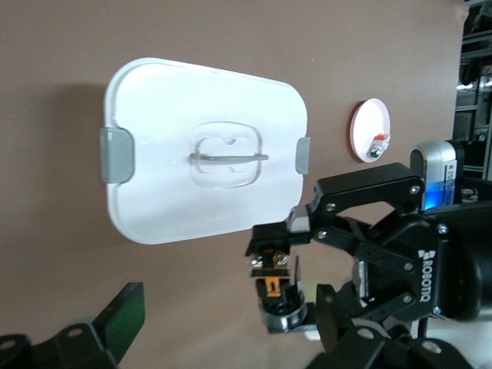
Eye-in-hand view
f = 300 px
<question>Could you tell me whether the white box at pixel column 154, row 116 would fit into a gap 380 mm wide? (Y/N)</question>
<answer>Y</answer>
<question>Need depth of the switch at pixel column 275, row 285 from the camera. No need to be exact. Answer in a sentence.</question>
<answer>From the lens, the switch at pixel column 275, row 285 is about 188 mm away.</answer>
